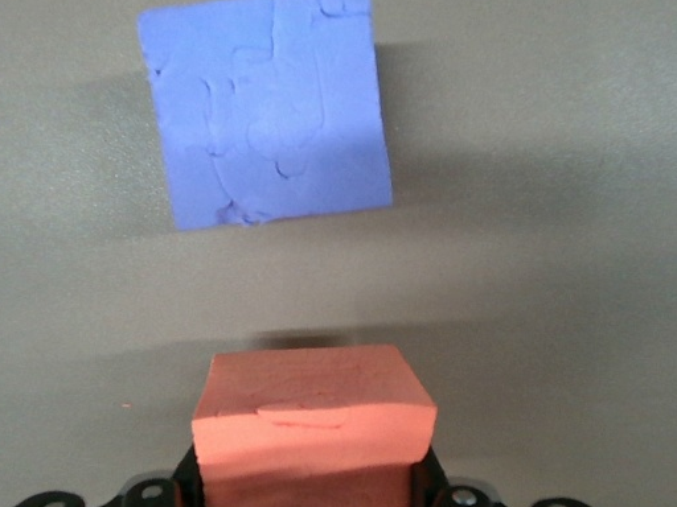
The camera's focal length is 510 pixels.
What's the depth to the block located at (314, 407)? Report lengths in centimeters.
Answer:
12.5 cm.
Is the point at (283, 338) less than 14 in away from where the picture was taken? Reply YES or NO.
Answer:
YES
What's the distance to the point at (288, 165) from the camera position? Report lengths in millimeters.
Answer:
Its depth is about 139 mm.
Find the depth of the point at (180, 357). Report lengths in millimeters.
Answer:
The depth is 206 mm.
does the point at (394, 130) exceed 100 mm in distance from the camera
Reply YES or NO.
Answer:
YES
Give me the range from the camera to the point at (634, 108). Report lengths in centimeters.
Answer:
19.6 cm from the camera.
